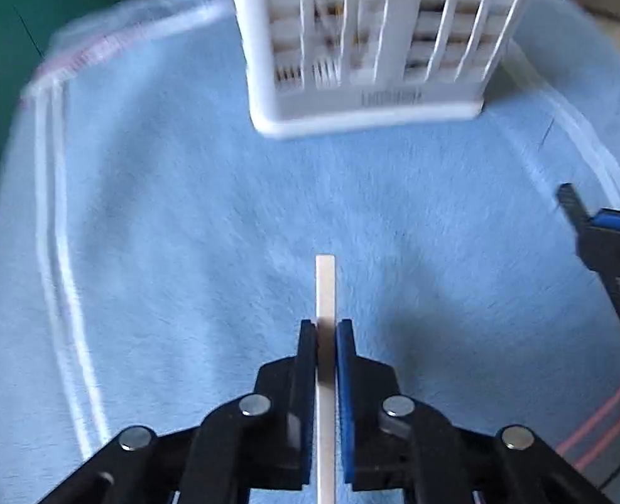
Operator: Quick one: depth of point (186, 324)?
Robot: About 159 mm
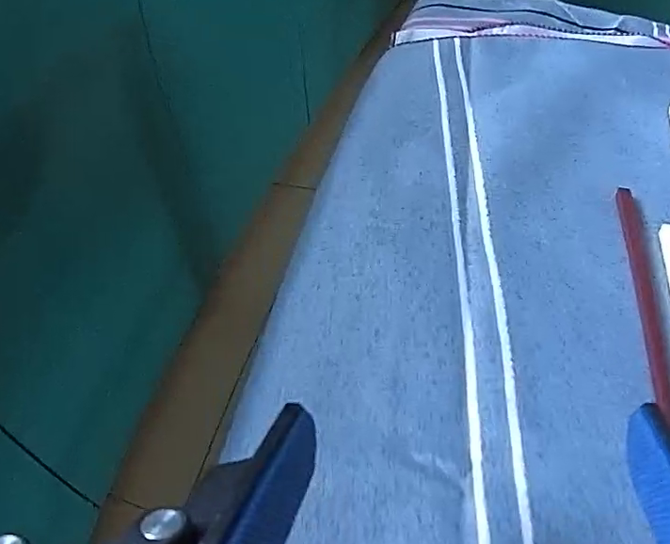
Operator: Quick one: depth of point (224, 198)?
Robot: About 806 mm
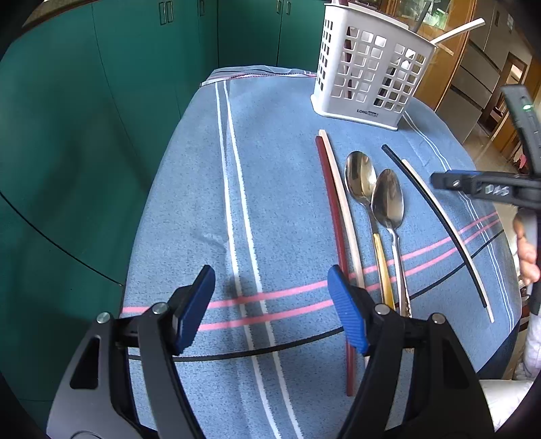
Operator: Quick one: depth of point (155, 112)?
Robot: About 597 mm
